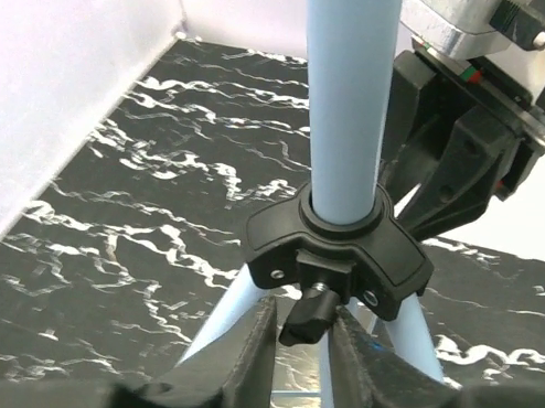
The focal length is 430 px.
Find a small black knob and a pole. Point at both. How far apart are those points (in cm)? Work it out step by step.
Small black knob: at (311, 310), depth ≈ 12.8 cm
Pole: at (346, 100), depth ≈ 9.7 cm
Difference across the image ≈ 5.2 cm
Depth difference = 12.8 - 9.7 = 3.1 cm
Distance = √(difference across the image² + depth difference²) = √(5.2² + 3.1²) = 6.1 cm
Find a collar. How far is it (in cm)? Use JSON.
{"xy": [335, 247], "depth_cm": 12.8}
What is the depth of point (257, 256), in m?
0.132
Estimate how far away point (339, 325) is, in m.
0.118
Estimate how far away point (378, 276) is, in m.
0.126
